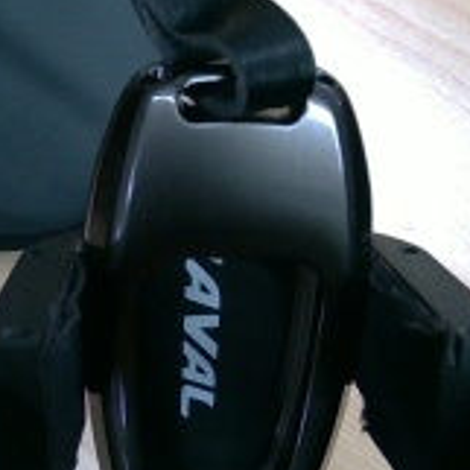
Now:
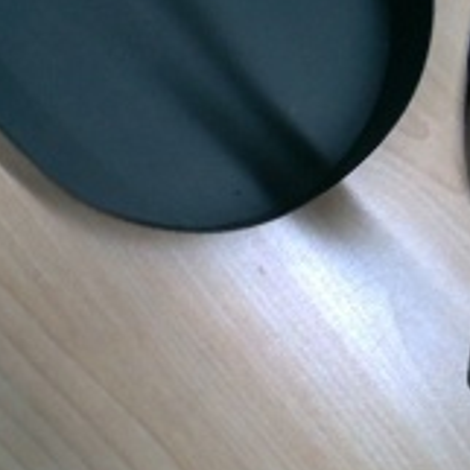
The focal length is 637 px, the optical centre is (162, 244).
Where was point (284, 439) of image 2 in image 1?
hidden
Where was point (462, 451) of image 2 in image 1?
hidden
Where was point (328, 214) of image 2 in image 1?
hidden
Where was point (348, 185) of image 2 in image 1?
hidden
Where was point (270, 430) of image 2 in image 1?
hidden
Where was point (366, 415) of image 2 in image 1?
hidden
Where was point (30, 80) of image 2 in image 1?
out of view
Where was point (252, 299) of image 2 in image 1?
hidden
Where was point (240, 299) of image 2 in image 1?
hidden
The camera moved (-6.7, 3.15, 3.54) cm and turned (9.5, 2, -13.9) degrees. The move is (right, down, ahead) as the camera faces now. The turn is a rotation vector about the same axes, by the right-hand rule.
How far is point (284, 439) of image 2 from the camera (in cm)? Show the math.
Match in image 1: hidden, so can't triangulate
Estimated depth ≈ 23.3 cm
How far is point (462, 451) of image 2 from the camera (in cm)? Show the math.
Match in image 1: hidden, so can't triangulate
Estimated depth ≈ 23.9 cm
